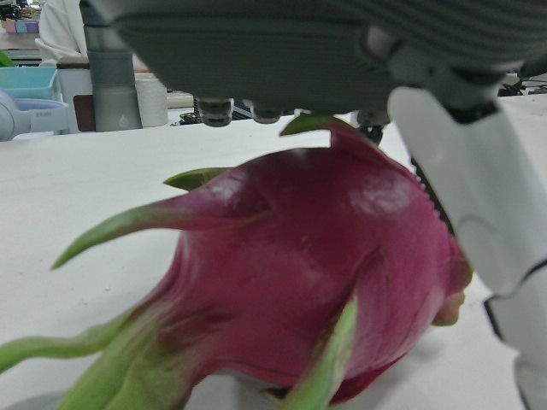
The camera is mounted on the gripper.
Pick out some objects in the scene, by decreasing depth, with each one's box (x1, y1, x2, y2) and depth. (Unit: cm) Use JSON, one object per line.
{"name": "blue plastic bin", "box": [0, 67, 59, 99], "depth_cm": 77.0}
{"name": "gray bottle", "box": [79, 0, 142, 132], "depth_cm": 66.6}
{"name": "white headphones", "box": [0, 89, 69, 142], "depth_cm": 46.9}

